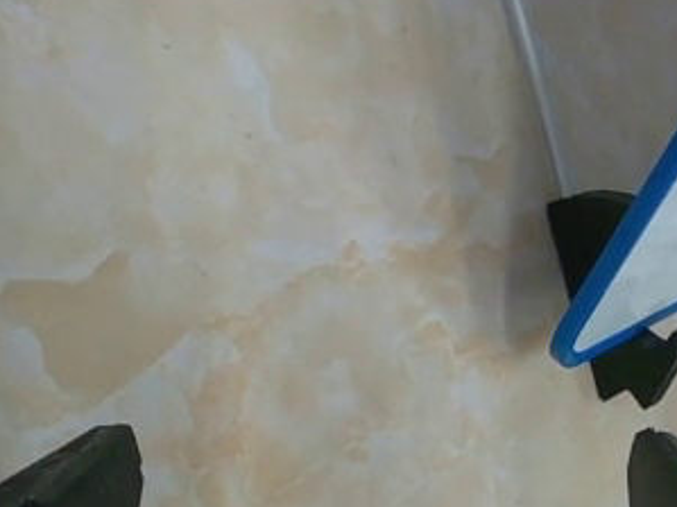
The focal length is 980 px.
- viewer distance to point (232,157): 24.3 centimetres
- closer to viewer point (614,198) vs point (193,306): point (193,306)
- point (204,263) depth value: 23.2 centimetres
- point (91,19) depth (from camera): 22.3 centimetres
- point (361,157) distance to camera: 27.3 centimetres
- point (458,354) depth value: 28.6 centimetres
